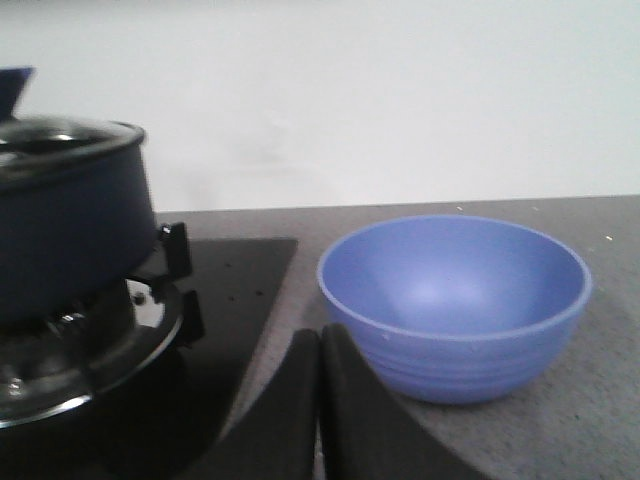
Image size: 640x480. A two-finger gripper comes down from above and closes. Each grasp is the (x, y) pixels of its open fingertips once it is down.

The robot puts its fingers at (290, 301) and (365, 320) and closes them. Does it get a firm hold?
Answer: Yes

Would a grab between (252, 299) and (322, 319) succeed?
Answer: No

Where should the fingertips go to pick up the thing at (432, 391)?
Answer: [[308, 328], [344, 325]]

